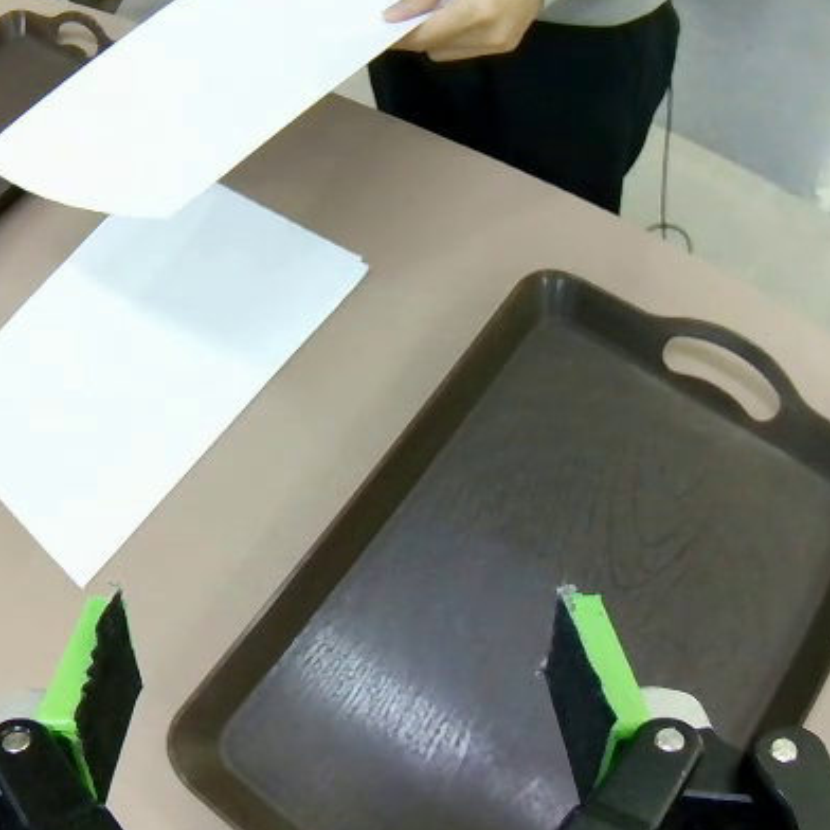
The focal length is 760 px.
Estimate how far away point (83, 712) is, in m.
0.101
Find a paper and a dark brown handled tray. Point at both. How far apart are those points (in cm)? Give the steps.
Paper: at (168, 320), depth ≈ 54.7 cm
Dark brown handled tray: at (373, 723), depth ≈ 39.5 cm
Gap across the image ≈ 27.5 cm
Depth gap = 54.7 - 39.5 = 15.2 cm
Total distance = √(gap across the image² + depth gap²) = √(27.5² + 15.2²) = 31.4 cm
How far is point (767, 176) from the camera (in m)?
1.605
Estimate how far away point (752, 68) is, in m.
1.779
